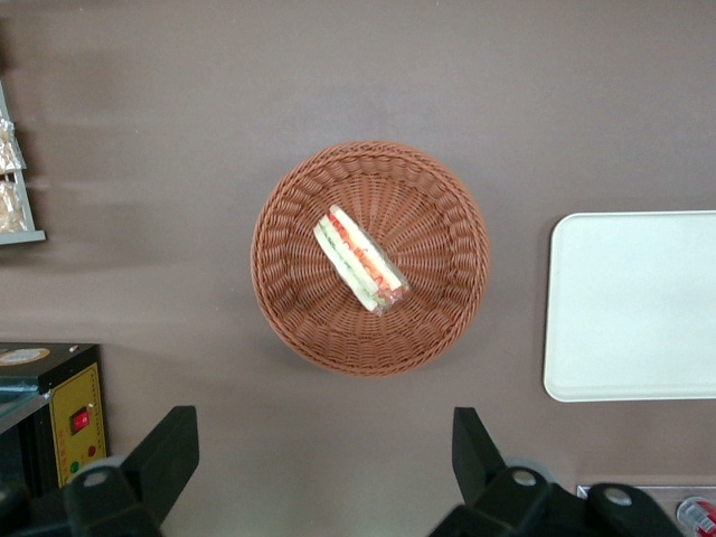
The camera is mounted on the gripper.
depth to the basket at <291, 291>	58.3 cm
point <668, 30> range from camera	53.8 cm
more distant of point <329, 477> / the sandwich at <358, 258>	point <329, 477>
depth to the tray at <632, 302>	59.6 cm
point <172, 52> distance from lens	54.7 cm
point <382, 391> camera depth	62.4 cm
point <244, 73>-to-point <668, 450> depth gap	8.6 cm
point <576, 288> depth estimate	59.3 cm
